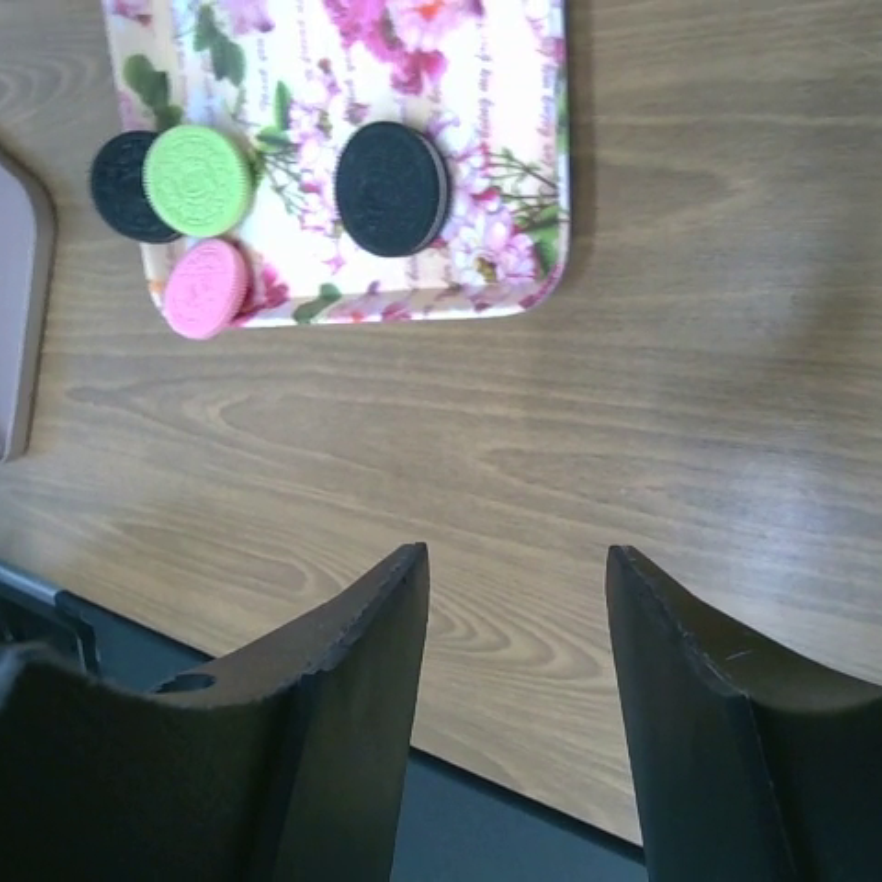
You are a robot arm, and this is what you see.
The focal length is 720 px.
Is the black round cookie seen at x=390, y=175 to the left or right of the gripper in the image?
left

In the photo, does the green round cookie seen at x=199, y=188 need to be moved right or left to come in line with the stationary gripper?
right

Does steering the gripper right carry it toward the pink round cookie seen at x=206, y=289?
no

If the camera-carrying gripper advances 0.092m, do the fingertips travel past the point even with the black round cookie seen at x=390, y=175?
no

